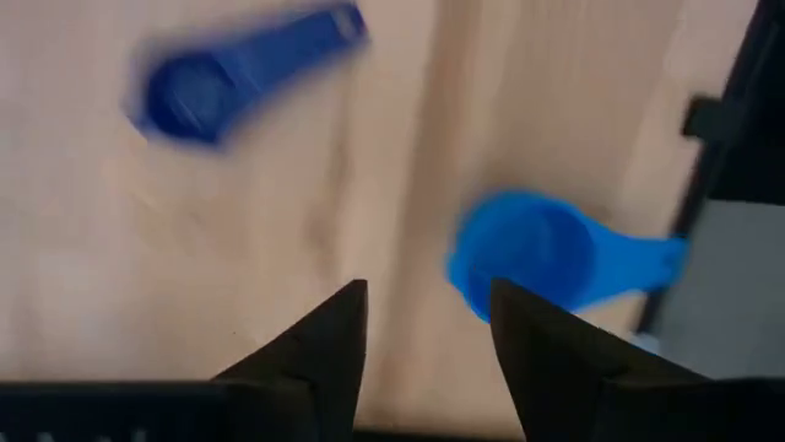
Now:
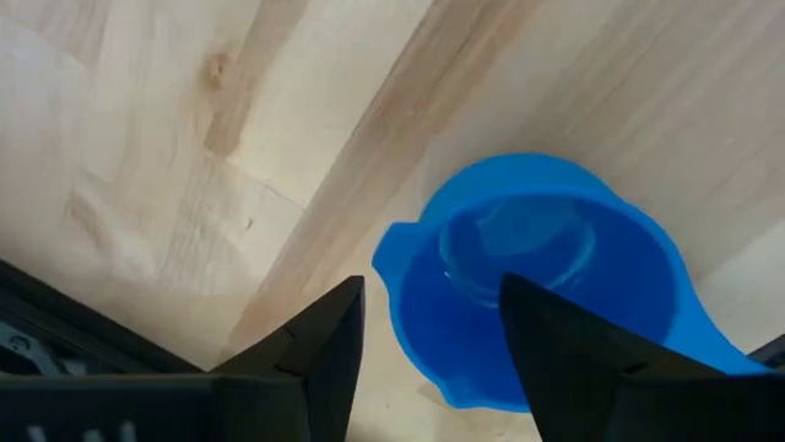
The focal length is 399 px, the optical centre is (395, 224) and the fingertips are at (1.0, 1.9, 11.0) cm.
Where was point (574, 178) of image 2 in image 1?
[523, 201]
